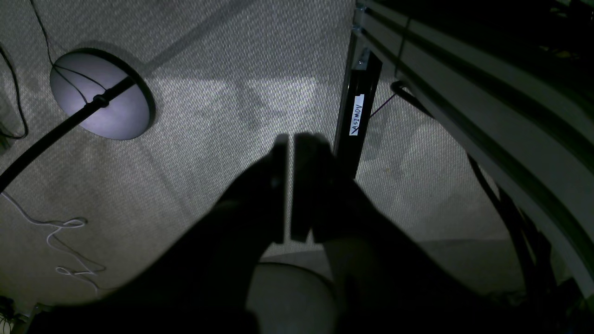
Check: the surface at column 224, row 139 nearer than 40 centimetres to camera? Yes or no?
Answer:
No
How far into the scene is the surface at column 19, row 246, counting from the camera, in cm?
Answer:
104.0 centimetres
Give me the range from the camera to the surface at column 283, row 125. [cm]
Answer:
67.8 centimetres
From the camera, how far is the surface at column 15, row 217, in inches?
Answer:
36.4 inches
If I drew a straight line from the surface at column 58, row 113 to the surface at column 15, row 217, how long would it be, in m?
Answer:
0.595 metres
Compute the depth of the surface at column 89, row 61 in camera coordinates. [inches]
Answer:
22.2 inches
